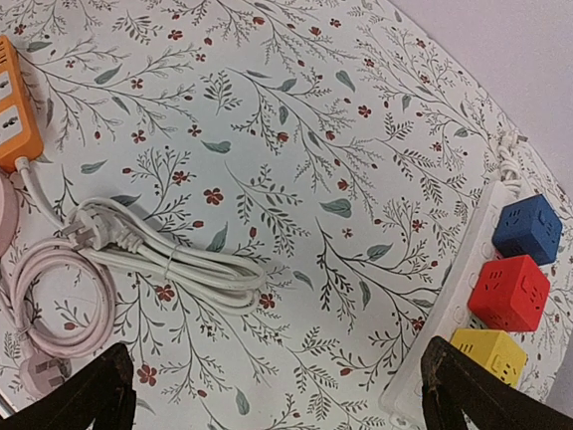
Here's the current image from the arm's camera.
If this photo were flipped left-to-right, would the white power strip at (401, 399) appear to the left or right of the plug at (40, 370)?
left
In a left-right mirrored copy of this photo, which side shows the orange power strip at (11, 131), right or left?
right
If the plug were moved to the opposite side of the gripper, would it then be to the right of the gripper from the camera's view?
yes
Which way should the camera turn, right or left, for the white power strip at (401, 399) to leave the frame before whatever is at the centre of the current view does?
left
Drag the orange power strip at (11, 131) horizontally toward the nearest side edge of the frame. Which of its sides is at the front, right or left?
left
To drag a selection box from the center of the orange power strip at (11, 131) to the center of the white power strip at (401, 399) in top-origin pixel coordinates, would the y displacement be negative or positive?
positive
